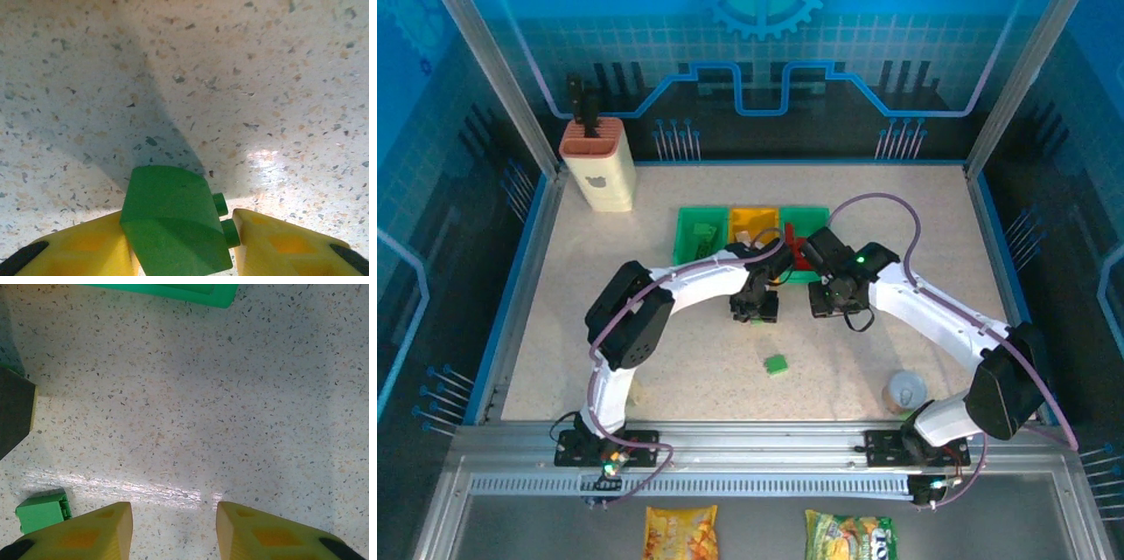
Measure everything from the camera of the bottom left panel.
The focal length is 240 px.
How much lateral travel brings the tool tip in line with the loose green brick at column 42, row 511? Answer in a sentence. Centering the tool tip on the loose green brick at column 42, row 511 calls for a sideways translation of 11.3 centimetres to the left.
